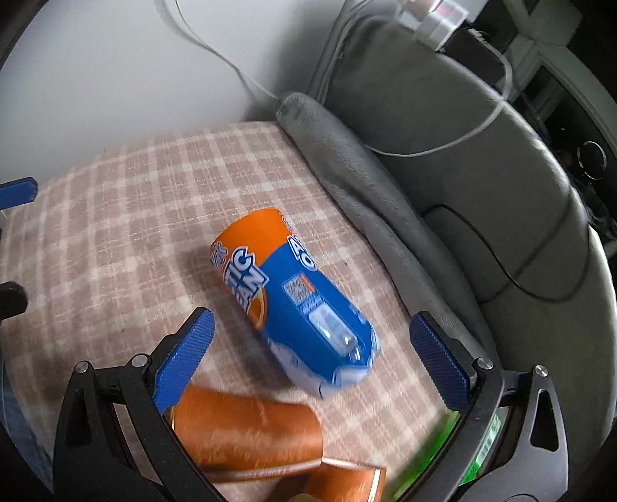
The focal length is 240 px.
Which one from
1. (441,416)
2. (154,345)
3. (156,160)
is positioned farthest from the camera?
(156,160)

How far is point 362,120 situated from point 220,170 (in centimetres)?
18.2

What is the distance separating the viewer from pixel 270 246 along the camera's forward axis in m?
0.142

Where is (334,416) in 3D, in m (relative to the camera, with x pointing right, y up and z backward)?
(0.020, -0.140, -0.155)

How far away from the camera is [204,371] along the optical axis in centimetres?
14.3

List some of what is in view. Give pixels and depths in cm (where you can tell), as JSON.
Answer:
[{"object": "grey rolled blanket", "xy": [347, 166], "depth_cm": 24.4}, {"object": "checked cloth", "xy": [116, 232], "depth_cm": 16.4}, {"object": "green cup", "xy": [474, 470]}]

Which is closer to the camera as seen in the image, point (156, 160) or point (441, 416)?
point (441, 416)

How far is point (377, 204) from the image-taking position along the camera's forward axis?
9.26 inches

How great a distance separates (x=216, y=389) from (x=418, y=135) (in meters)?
0.291

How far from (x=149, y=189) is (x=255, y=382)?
20.6 centimetres

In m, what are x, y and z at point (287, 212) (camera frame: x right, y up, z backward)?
(-0.023, 0.032, -0.236)

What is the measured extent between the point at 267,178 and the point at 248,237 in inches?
5.15

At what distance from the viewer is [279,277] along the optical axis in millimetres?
136

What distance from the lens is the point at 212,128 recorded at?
268mm

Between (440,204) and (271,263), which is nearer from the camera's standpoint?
(271,263)

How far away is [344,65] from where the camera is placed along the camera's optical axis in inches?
9.92

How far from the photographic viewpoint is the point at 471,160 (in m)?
0.170

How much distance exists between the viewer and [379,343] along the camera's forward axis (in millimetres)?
200
